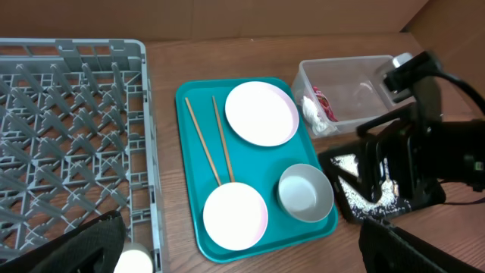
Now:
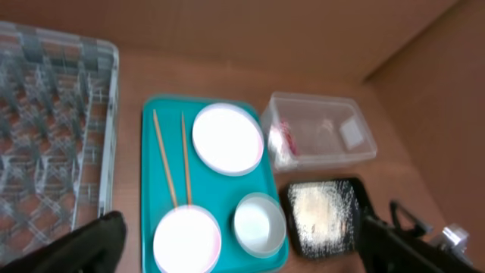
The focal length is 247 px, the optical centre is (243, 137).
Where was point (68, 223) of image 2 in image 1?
[127, 209]
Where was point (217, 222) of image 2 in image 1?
[261, 196]
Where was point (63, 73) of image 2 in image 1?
[101, 77]
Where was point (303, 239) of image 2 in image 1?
[352, 201]
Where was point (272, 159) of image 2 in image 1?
[309, 126]
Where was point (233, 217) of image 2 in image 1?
[277, 189]
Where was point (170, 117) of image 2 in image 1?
[201, 102]
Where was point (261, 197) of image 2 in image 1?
[303, 168]
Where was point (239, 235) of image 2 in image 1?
[285, 206]
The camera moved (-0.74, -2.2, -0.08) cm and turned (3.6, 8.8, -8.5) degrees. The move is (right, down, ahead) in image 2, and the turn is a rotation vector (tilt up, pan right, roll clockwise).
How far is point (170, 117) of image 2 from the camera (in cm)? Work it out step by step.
In image 1: (201, 102)
Lens distortion: small
Without the rotation = (201, 102) rotated by (-3.6, -8.8, 8.5) degrees = (166, 108)
Shift in y = 108 - 117 = -9 px, too small to triangulate
Depth by eye ≈ 57.7 cm
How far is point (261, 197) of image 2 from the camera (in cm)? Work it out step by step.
In image 1: (303, 168)
Lens distortion: small
Without the rotation = (303, 168) rotated by (-3.6, -8.8, 8.5) degrees = (258, 189)
Shift in y = 189 - 197 = -8 px, too small to triangulate
Depth by eye ≈ 54.5 cm
